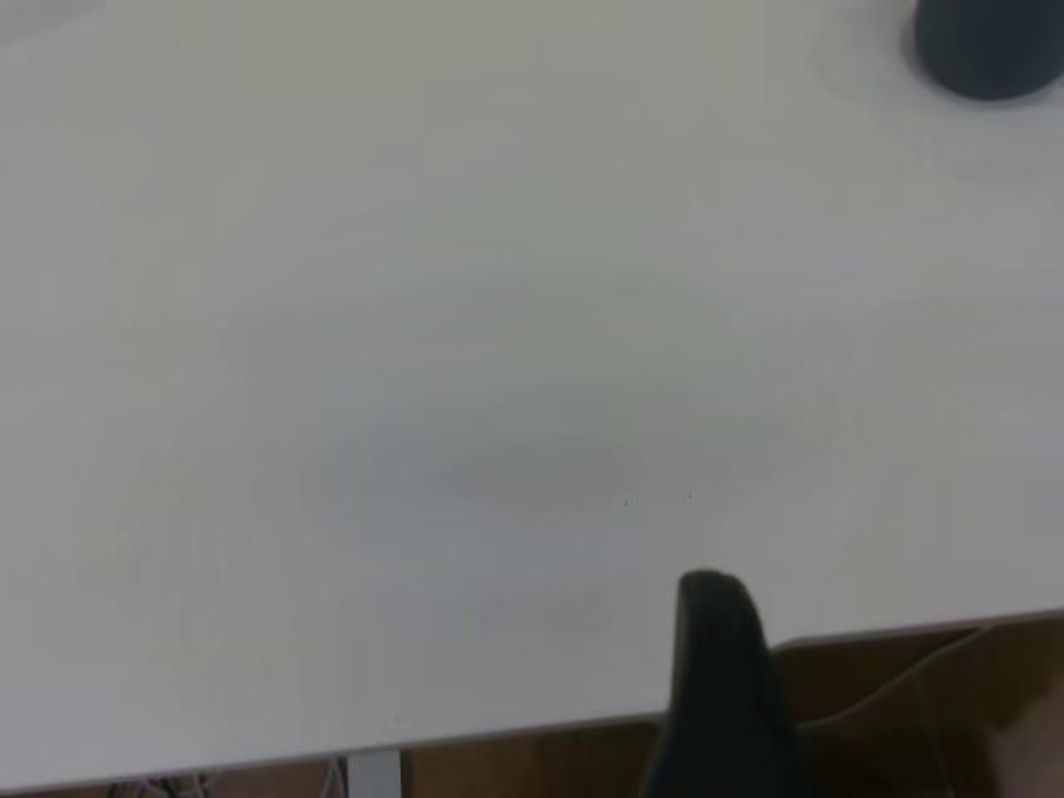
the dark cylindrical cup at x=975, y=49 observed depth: 559 millimeters.
